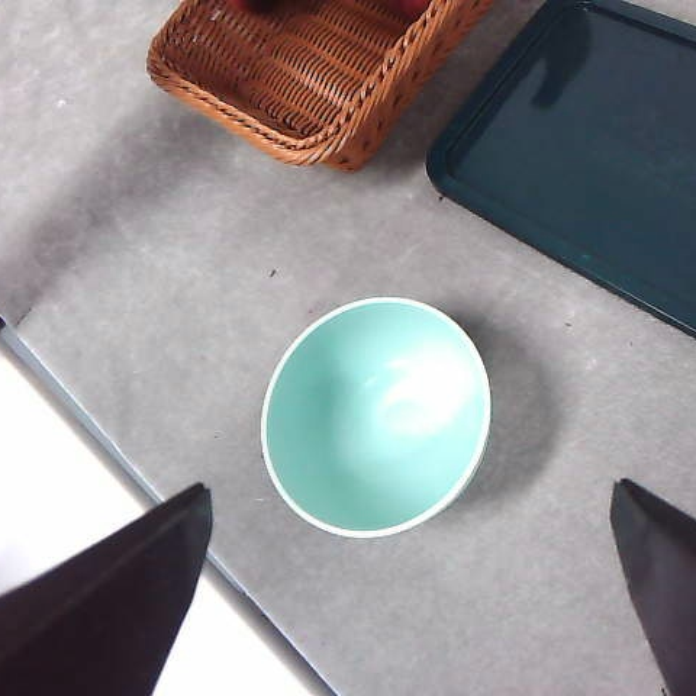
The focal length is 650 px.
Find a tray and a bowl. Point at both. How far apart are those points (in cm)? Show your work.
Tray: pixel (663, 174), depth ~ 36.5 cm
Bowl: pixel (374, 415), depth ~ 37.4 cm
Offset in the image plane ~ 21.0 cm
Depth offset = 37.4 - 36.5 = 0.9 cm
Distance = sqrt(offset in the image plane**2 + depth offset**2) = sqrt(21.0**2 + 0.9**2) = 21.0 cm
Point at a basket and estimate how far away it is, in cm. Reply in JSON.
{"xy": [308, 71], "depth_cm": 47.3}
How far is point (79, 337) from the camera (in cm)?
47.0
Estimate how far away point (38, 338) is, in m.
0.48
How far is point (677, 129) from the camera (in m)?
0.37
